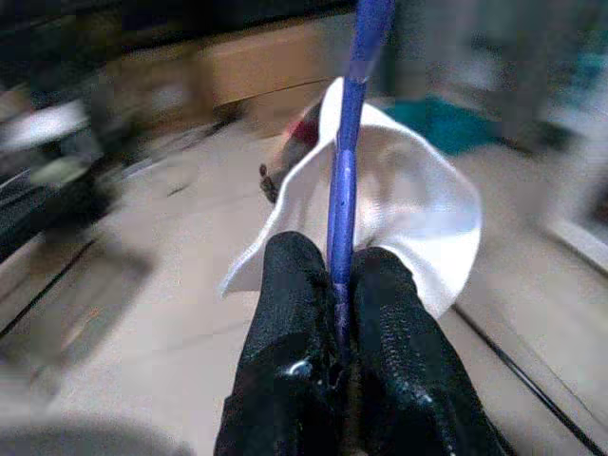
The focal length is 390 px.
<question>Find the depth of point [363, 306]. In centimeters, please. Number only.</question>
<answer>6.8</answer>
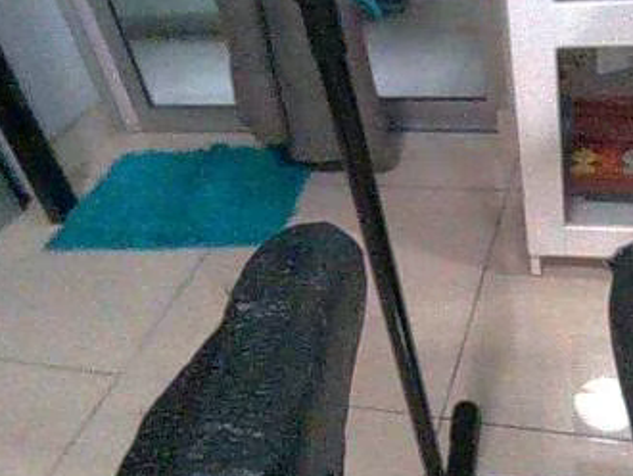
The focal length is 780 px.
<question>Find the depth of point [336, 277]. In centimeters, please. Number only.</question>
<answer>8.7</answer>
